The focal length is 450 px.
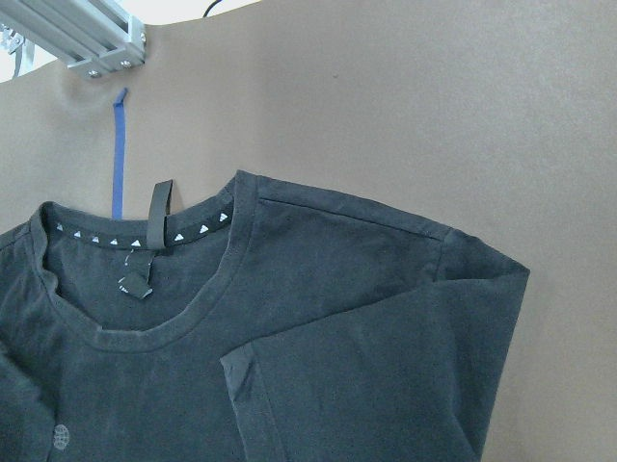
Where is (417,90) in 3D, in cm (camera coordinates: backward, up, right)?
(-29.2, 9.1, 7.1)

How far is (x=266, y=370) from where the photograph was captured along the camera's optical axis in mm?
284

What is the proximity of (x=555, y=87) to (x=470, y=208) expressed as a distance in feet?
0.29

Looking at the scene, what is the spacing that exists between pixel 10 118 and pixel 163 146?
0.18m

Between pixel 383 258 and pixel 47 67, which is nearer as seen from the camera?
pixel 383 258

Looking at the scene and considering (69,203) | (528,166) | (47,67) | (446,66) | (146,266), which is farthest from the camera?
(47,67)

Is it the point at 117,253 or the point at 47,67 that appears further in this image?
the point at 47,67

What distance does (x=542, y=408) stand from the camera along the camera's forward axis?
234 millimetres

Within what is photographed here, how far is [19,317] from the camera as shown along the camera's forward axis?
1.187 ft

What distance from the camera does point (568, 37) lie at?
0.877 ft

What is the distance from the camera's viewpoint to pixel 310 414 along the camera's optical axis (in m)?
0.27

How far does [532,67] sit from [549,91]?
0.02 m

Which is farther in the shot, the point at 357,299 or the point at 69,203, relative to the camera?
the point at 69,203

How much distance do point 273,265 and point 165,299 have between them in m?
0.09

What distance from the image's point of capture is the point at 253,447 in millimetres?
279

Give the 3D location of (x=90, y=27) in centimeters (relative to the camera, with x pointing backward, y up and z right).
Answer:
(-32.2, 14.7, -15.9)

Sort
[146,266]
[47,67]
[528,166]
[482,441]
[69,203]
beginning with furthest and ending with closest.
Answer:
[47,67] → [69,203] → [146,266] → [528,166] → [482,441]

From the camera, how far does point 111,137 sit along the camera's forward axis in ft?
1.22

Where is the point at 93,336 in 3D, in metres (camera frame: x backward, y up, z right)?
(-0.331, -0.080, -0.160)

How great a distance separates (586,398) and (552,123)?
0.503 ft

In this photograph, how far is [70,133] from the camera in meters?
0.39

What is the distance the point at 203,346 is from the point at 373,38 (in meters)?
0.24

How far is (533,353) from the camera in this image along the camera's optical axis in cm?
24.1
